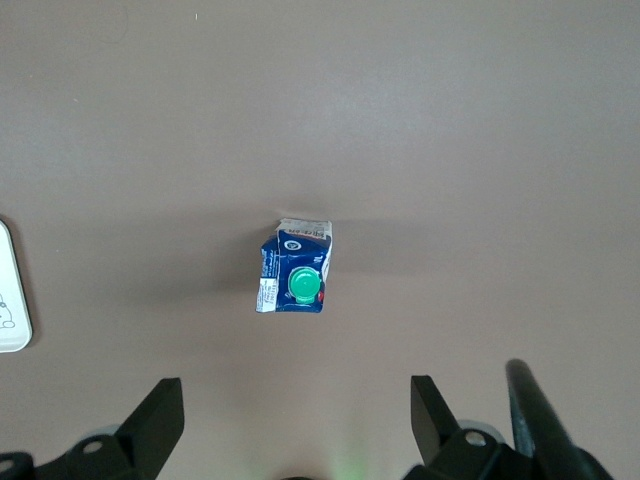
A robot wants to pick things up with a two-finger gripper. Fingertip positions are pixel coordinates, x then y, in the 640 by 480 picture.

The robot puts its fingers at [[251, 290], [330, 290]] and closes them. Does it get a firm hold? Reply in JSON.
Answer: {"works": true}

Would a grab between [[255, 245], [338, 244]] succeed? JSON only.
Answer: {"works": true}

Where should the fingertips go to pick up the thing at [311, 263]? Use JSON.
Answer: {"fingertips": [[253, 267], [334, 276]]}

